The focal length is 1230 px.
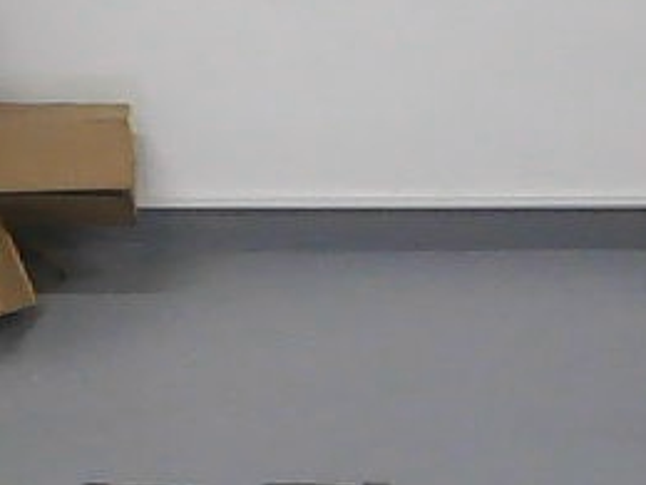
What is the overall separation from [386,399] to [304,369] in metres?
0.171

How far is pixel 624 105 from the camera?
2.665 meters

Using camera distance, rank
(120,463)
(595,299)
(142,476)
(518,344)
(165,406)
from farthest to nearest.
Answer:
(595,299)
(518,344)
(165,406)
(120,463)
(142,476)

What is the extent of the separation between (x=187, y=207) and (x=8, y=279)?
52.4cm

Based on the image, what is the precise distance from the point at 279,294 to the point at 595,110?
78.5cm

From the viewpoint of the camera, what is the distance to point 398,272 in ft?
8.619

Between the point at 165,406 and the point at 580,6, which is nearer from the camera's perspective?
the point at 165,406

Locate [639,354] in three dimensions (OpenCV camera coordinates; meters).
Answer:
(0.572, 0.203, 2.285)

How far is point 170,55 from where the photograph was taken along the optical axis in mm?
2555

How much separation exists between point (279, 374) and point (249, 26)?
0.788 meters

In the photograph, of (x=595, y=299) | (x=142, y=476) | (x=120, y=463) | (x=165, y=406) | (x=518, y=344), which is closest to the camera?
(x=142, y=476)

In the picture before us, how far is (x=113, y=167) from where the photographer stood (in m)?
2.324

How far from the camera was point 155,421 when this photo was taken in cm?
198.6

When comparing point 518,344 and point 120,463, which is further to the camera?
point 518,344

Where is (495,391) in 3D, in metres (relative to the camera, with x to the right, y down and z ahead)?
(0.292, 0.254, 2.119)

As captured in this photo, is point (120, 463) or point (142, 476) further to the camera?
point (120, 463)

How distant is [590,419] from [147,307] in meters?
0.876

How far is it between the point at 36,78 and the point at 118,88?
173 mm

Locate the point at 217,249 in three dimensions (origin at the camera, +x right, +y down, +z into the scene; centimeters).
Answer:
(-23.3, 1.6, 270.8)

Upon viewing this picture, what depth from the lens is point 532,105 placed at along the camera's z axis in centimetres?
265.0

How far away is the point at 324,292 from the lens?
2516mm

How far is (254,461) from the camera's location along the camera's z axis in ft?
6.171

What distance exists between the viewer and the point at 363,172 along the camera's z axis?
2681 millimetres
